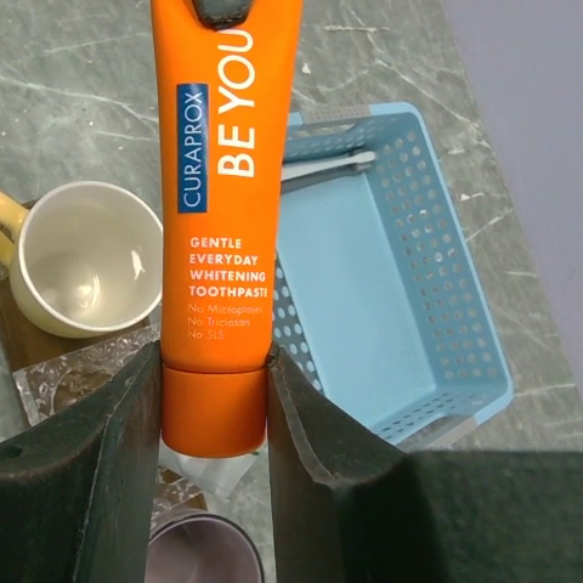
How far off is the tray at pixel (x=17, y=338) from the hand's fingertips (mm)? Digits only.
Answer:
235
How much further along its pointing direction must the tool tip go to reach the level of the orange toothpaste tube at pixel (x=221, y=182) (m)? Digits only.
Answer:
0.023
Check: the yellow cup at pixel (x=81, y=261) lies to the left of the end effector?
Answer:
yes
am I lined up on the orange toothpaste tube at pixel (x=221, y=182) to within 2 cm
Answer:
no
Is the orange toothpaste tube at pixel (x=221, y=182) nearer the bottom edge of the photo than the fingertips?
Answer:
no
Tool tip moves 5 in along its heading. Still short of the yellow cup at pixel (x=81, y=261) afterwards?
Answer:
yes
